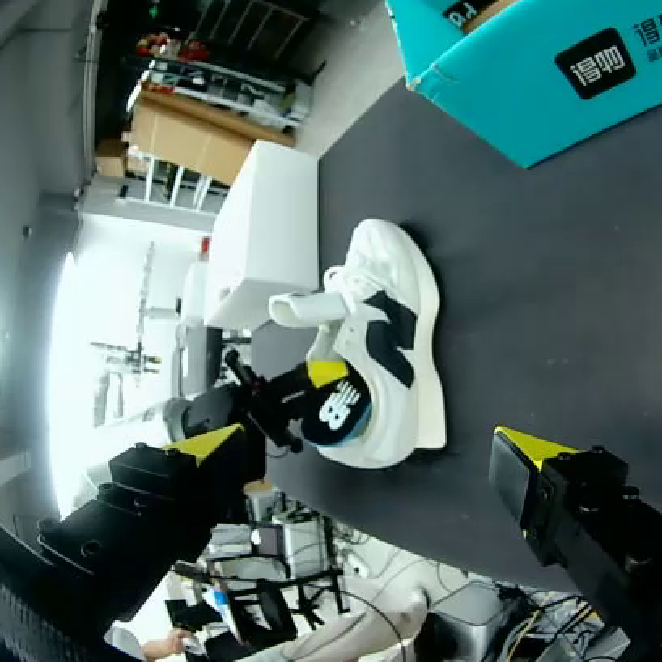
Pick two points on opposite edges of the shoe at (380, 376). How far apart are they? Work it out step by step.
True size ≈ 21.2 cm
Endpoints: (340, 265), (409, 452)
Size in the image = √((409 − 340)² + (452 − 265)²) = 199 px
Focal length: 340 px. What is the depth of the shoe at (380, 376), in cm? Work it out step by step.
Depth = focal length × true size ÷ size in the image = 340 × 21.2 ÷ 199 = 36.2 cm
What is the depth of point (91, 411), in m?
1.166
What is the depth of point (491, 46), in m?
0.162
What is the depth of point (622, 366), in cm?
20.9
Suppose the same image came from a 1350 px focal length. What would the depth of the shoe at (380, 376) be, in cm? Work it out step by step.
Depth = focal length × true size ÷ size in the image = 1350 × 21.2 ÷ 199 = 143.8 cm
